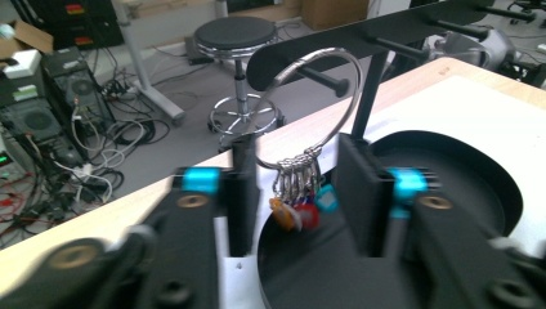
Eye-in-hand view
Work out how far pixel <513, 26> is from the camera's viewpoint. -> 2.369 m.
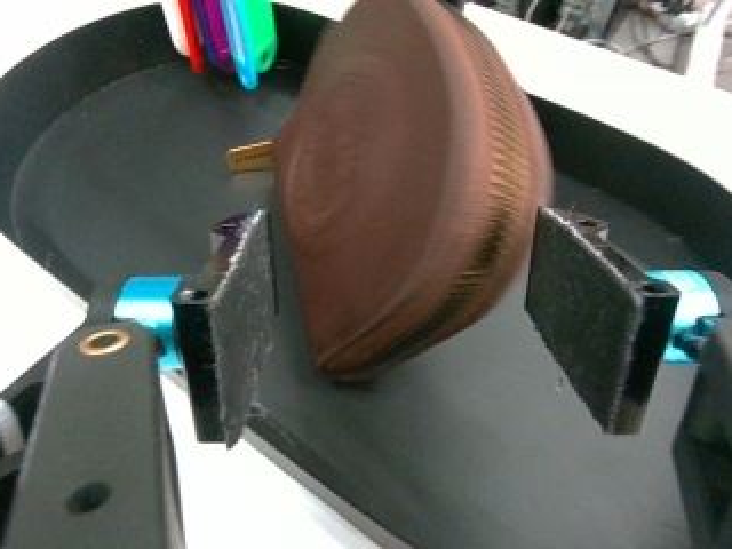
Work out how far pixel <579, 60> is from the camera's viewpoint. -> 0.271 m.
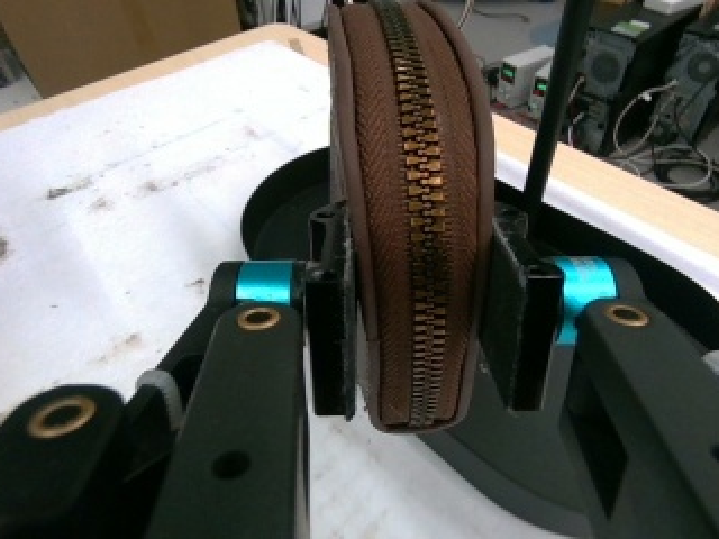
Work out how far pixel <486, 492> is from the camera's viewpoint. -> 0.205 m.
